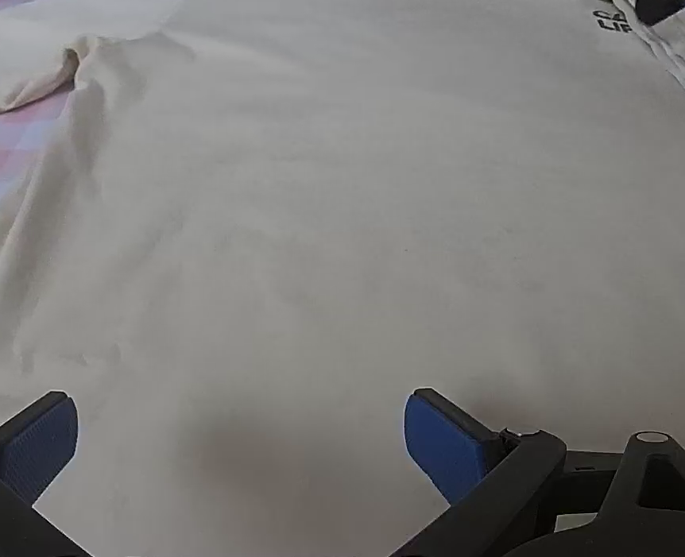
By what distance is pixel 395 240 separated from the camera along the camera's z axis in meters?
0.236

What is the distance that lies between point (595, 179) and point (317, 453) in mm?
172

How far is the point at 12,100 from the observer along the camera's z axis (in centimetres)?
32.3

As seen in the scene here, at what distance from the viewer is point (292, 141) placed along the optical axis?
0.279m

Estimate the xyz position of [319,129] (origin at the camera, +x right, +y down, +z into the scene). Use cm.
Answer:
(-1.0, -7.2, 28.3)

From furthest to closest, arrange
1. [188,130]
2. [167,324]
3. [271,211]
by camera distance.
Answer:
1. [188,130]
2. [271,211]
3. [167,324]

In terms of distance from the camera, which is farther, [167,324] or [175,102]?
[175,102]

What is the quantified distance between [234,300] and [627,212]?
0.172 m

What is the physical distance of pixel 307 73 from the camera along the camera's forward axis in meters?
0.315

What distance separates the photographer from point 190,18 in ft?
1.218

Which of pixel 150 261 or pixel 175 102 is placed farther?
pixel 175 102

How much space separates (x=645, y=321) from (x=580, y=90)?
0.483ft

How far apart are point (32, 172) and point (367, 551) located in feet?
0.767

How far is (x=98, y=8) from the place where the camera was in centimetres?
40.2

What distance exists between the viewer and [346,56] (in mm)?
326

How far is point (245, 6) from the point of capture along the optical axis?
377mm

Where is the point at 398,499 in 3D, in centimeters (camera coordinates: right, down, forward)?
(1.9, 6.7, 17.3)
